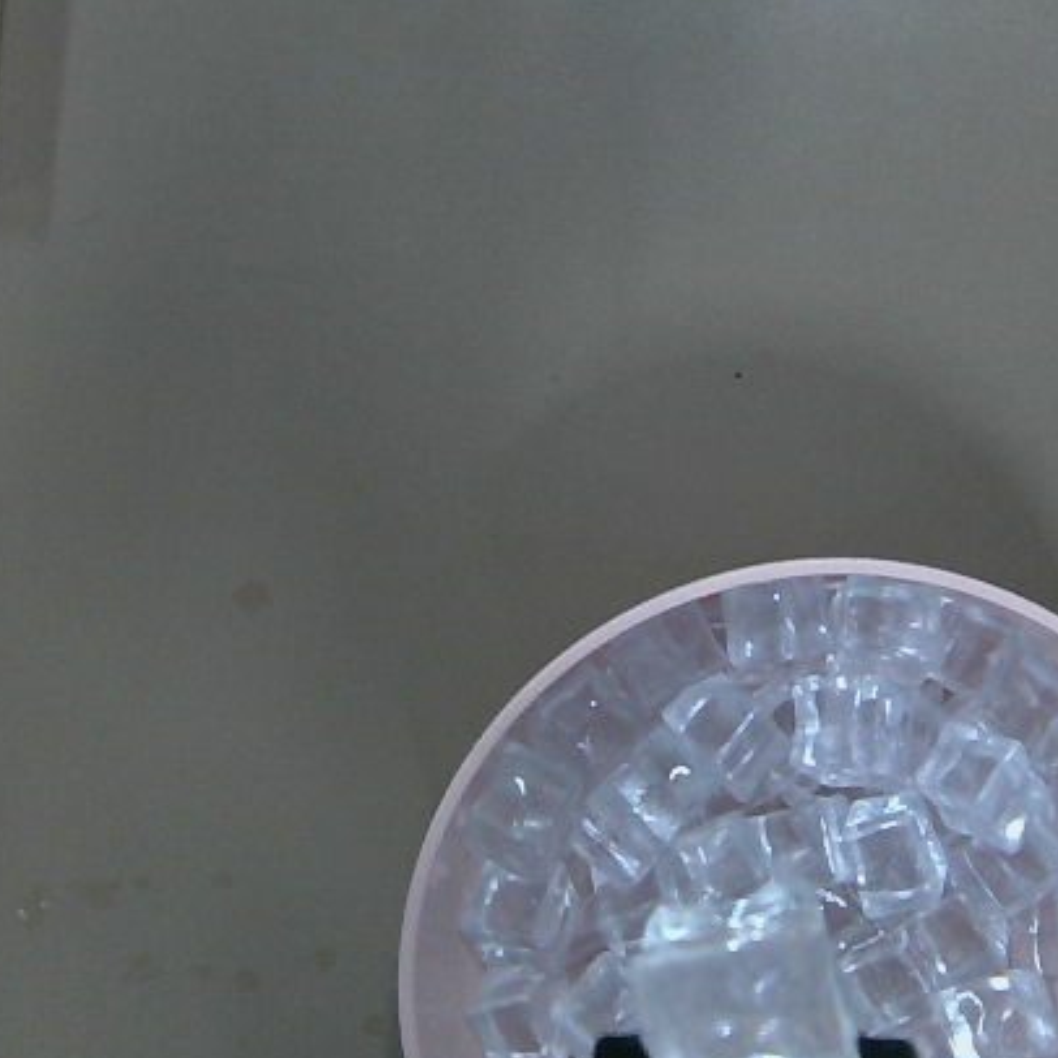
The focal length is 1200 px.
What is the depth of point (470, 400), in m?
0.362
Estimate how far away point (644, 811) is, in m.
0.307
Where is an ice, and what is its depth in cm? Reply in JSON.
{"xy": [981, 783], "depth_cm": 29.4}
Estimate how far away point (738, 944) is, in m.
0.155
